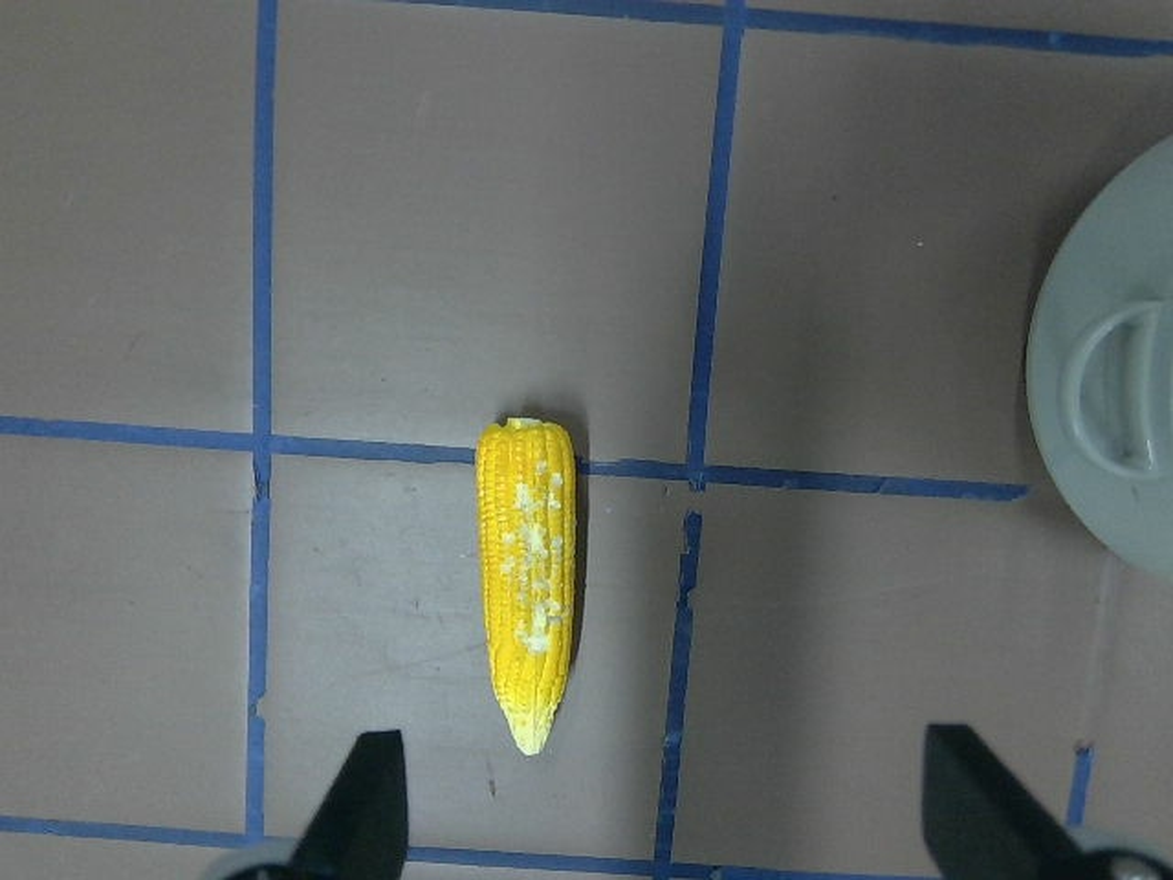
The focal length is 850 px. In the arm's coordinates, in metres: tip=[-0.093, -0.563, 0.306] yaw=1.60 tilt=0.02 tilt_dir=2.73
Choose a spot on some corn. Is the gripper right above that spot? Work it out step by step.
Corn: at (523, 457)
Spot straight below the gripper: (613, 495)
Offset right in the image ≈ -0.045 m
Offset up in the image ≈ 0.027 m
Image right, in the arm's axes = (cos(yaw), sin(yaw)) = (cos(1.60), sin(1.60)) = (-0.029, 1.000)
Image up, in the arm's axes = (-sin(yaw), cos(yaw)) = (-1.000, -0.029)
Move = offset right × image right + offset up × image up = -0.045 × (-0.029, 1.000) + 0.027 × (-1.000, -0.029) = (-0.026, -0.046) m
Target = tip + move = (-0.093, -0.563) + (-0.026, -0.046) = (-0.119, -0.609) m
Length of the move = √((-0.026)² + (-0.046)²) = 0.053 m
Lined up (within 0.02 m)? 0.053 ≥ 0.02, so no
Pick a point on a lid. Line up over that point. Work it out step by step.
Lid: at (1102, 329)
Spot straight below the gripper: (613, 495)
Offset right in the image ≈ 0.194 m
Offset up in the image ≈ 0.082 m
Image right, in the arm's axes = (cos(yaw), sin(yaw)) = (cos(1.60), sin(1.60)) = (-0.029, 1.000)
Image up, in the arm's axes = (-sin(yaw), cos(yaw)) = (-1.000, -0.029)
Move = offset right × image right + offset up × image up = 0.194 × (-0.029, 1.000) + 0.082 × (-1.000, -0.029) = (-0.088, 0.192) m
Target = tip + move = (-0.093, -0.563) + (-0.088, 0.192) = (-0.181, -0.371) m
Length of the move = √((-0.088)² + 0.192²) = 0.211 m
Lined up before moving (within 0.02 m)? 0.211 ≥ 0.02, so no
